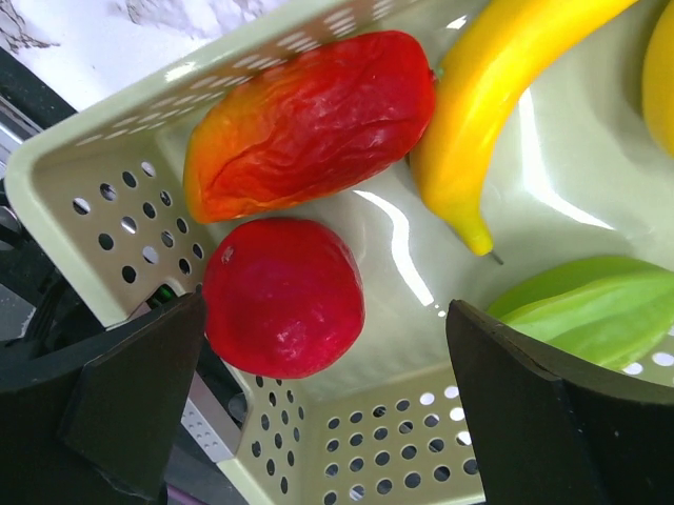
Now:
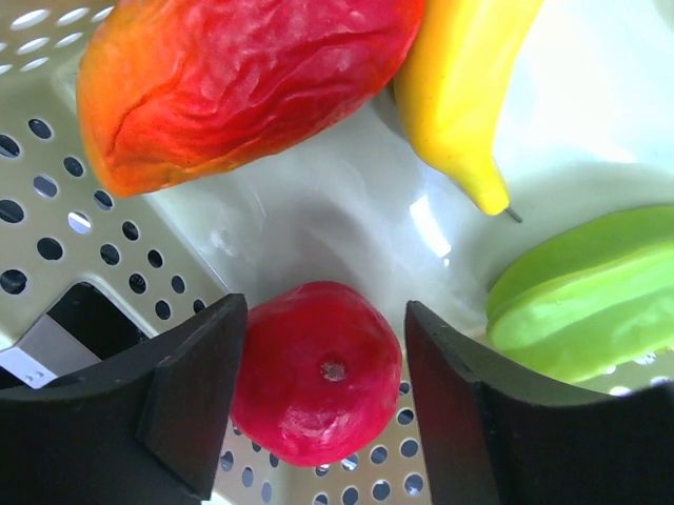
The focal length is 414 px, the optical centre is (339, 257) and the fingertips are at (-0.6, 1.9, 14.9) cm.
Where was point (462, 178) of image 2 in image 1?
[458, 224]
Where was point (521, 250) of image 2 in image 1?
[503, 288]
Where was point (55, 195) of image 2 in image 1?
[153, 217]
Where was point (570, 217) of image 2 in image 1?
[540, 263]
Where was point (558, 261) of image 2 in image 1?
[530, 295]
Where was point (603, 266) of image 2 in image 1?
[564, 295]
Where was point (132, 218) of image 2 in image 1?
[198, 242]
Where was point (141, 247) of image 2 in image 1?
[204, 265]
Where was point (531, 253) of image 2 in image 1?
[512, 289]
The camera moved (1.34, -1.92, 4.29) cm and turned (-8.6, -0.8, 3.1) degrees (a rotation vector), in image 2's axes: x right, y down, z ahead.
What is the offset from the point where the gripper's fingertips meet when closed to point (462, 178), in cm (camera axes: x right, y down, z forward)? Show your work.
Same point in image 1: (458, 224)
Lens distortion: small
Without the rotation = (458, 224) rotated by (8.6, 0.8, -3.1) degrees = (464, 153)
Disparity in y = 153 − 178 = -25 px
Pixels from centre = 153 − 257 = -104 px
Depth = (focal length × move down − pixels from centre × move ahead) / disparity = (414 × (-1.92) − (-104) × 4.29) / (-25) = (-794.88 − (-446.16)) / (-25) = -348.72 / (-25) = 13.9 cm
Right of the camera = (x − centre x) × depth / focal length = (462 − 339) × 13.9 / 414 = 4.1 cm
Down from the camera = (y − centre y) × depth / focal length = (178 − 257) × 13.9 / 414 = -2.7 cm
Offset = (right, down, depth) − fingertips = (4.1, -2.7, 13.9) − (-0.6, 1.9, 14.9) = (4.7, -4.6, -1.0) cm
Is that point where the fingertips would close? no
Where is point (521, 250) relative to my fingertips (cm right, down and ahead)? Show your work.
Same point in image 1: (503, 288)
Lens distortion: small
Without the rotation = (503, 288) rotated by (8.6, 0.8, -3.1) degrees = (510, 217)
Disparity in y = 217 − 250 = -33 px
Pixels from centre = 217 − 257 = -40 px
Depth = (focal length × move down − pixels from centre × move ahead) / disparity = (414 × (-1.92) − (-40) × 4.29) / (-33) = (-794.88 − (-171.6)) / (-33) = -623.28 / (-33) = 18.9 cm
Right of the camera = (x − centre x) × depth / focal length = (521 − 339) × 18.9 / 414 = 8.3 cm
Down from the camera = (y − centre y) × depth / focal length = (250 − 257) × 18.9 / 414 = -0.3 cm
Offset = (right, down, depth) − fingertips = (8.3, -0.3, 18.9) − (-0.6, 1.9, 14.9) = (8.9, -2.2, 4.0) cm
Is that point where the fingertips would close? no
